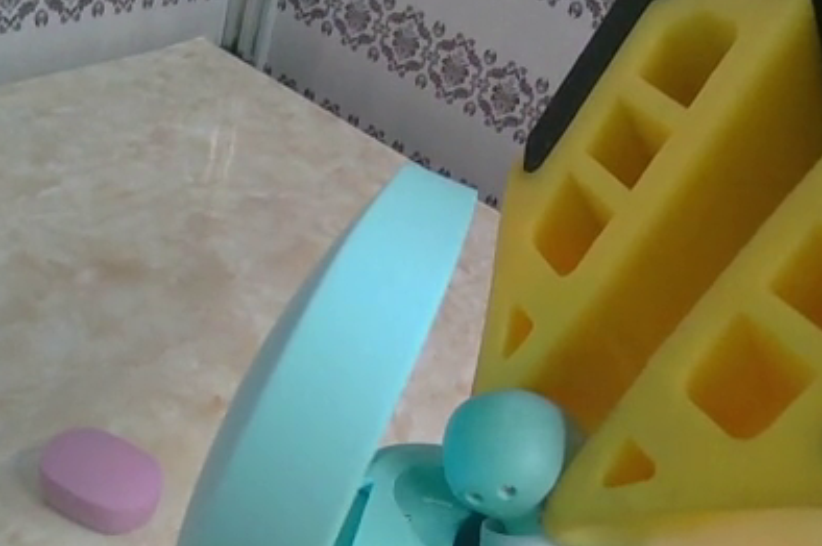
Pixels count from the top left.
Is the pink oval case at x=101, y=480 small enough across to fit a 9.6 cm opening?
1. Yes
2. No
1.
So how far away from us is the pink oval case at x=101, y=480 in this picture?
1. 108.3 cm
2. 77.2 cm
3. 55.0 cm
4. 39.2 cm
4.
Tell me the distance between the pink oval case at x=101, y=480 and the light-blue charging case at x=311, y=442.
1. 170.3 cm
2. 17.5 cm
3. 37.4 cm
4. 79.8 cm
3.
